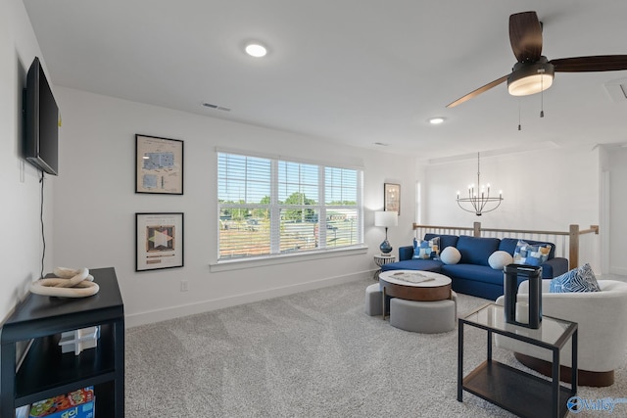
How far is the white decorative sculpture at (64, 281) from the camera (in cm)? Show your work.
Opposite edges: (30, 286), (99, 286)
Real size ≈ 34.0 cm
Size in the image = 99 − 30 = 69 px
Focal length ≈ 300 px
Distance = focal length × real size / size in the image = 300 × 34.0 / 69 = 147.8 cm
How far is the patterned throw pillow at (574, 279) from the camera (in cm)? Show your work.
Opposite edges: (549, 288), (599, 285)
Real size ≈ 37.6 cm
Size in the image = √((599 − 549)² + (288 − 285)²) = 50 px
Distance = focal length × real size / size in the image = 300 × 37.6 / 50 = 225.6 cm
